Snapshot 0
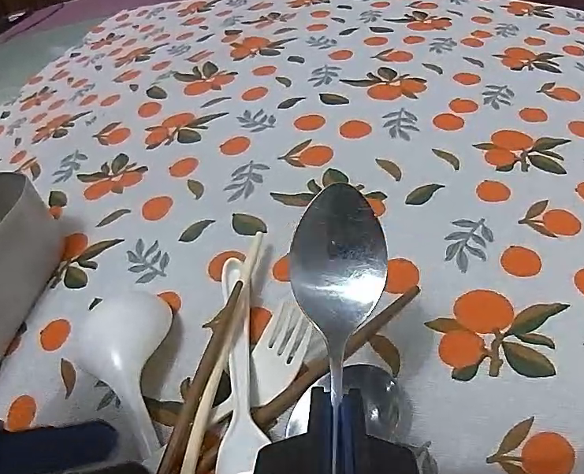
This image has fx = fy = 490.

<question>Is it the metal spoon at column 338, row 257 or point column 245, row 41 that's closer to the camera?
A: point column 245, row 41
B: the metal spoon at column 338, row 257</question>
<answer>B</answer>
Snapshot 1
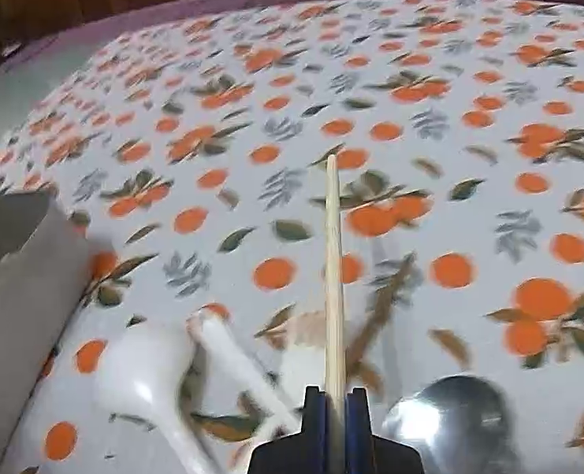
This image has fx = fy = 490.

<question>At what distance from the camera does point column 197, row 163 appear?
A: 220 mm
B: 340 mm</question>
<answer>B</answer>
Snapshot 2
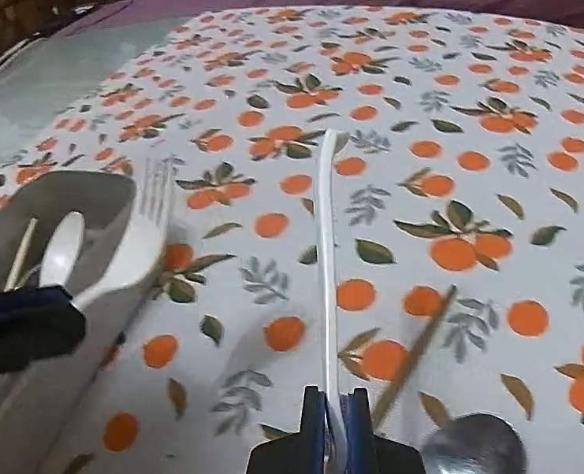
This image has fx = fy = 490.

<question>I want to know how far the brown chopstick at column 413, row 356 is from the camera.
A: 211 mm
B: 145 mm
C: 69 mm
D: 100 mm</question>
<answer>A</answer>
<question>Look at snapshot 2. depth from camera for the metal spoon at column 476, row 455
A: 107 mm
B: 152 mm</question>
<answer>B</answer>
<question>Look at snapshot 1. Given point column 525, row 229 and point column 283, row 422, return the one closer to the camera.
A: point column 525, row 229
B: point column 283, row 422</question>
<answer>B</answer>
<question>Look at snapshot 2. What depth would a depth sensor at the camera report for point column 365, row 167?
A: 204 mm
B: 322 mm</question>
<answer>B</answer>
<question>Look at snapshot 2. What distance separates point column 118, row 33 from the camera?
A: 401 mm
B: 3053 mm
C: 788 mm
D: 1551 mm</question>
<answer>C</answer>
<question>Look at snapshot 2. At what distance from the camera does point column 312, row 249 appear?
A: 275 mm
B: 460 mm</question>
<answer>A</answer>
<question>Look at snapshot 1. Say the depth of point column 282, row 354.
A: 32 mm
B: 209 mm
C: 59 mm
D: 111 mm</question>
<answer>B</answer>
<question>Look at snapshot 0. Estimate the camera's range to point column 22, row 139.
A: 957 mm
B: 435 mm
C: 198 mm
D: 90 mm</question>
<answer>B</answer>
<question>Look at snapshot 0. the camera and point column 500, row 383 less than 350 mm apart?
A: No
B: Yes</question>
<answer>B</answer>
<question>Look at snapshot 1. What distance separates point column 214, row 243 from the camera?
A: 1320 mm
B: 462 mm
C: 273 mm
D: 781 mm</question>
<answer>C</answer>
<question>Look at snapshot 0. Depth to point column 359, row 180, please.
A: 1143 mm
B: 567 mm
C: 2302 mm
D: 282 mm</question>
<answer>D</answer>
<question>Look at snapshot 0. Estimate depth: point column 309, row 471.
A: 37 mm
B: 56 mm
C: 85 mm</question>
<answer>C</answer>
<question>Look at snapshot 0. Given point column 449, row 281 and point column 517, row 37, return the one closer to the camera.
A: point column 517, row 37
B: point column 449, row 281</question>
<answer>B</answer>
